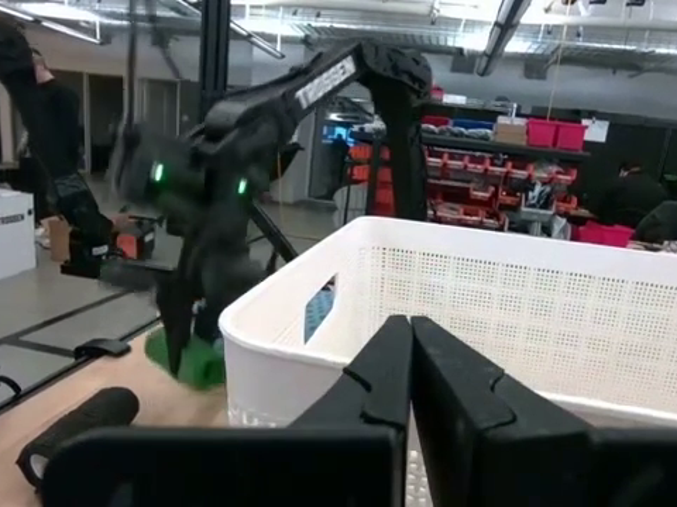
- Report the depth value at the spot at pixel x=473, y=83. Round it.
- 405 cm.
- Guess how far the spot at pixel x=504, y=351 is from the lens. Round it.
- 39 cm.
- how far away is the spot at pixel x=669, y=137 from the camera in this shot
Round it.
- 326 cm.
- Depth reading at the spot at pixel x=79, y=168? Round it.
- 78 cm.
- what is distance between the spot at pixel x=504, y=351 and the spot at pixel x=669, y=137
Round it.
- 381 cm.
- Is the spot at pixel x=580, y=235 farther from the camera than the spot at pixel x=150, y=387? Answer yes or no.
- Yes.
- Using depth, how far is the spot at pixel x=580, y=235 from the spot at pixel x=473, y=83? Round it.
- 250 cm.
